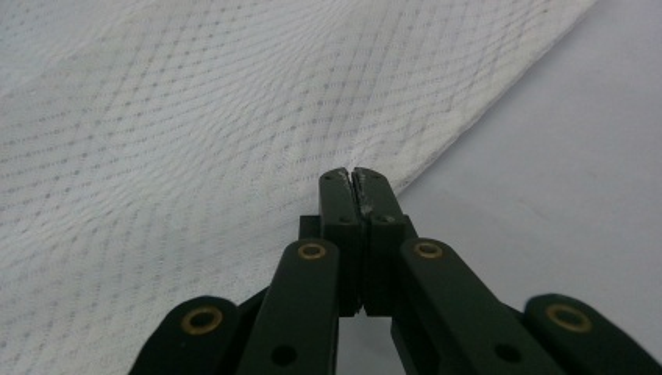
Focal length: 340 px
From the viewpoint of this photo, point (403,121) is 11.8 cm away.
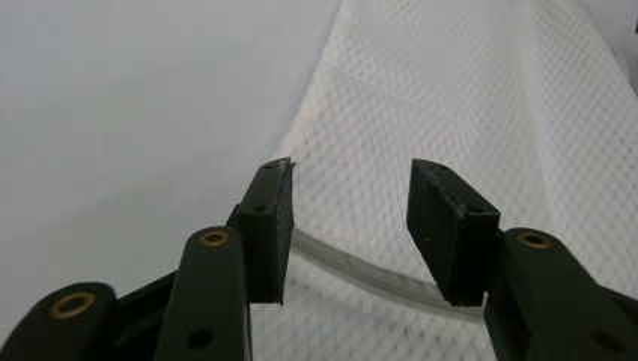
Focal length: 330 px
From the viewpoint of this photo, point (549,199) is 21.1 cm away.
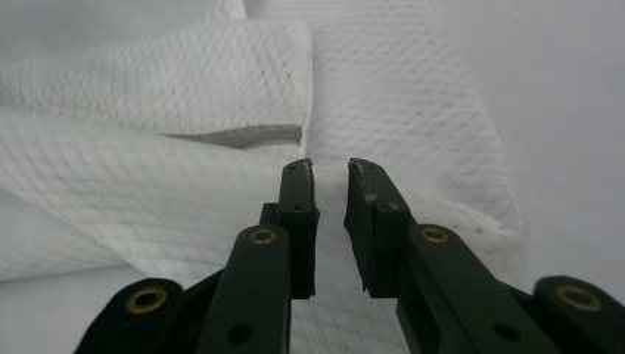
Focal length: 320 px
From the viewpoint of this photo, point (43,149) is 11.8 cm away.
